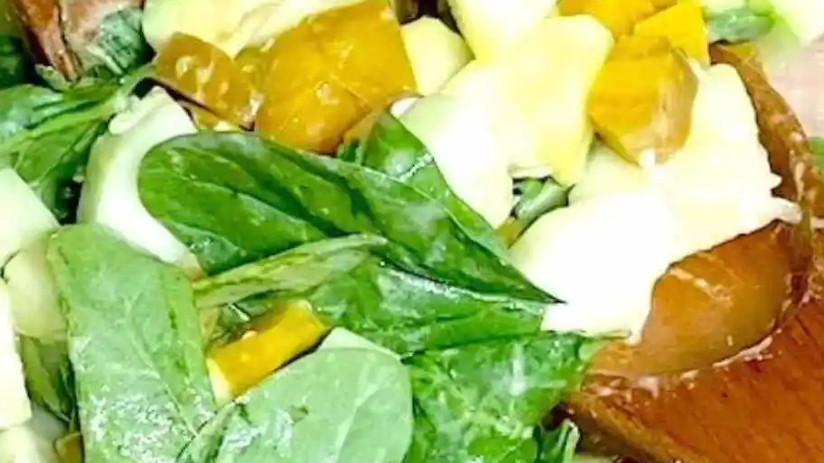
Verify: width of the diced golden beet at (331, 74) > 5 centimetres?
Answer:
no
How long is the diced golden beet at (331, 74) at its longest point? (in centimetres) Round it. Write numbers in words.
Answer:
three centimetres
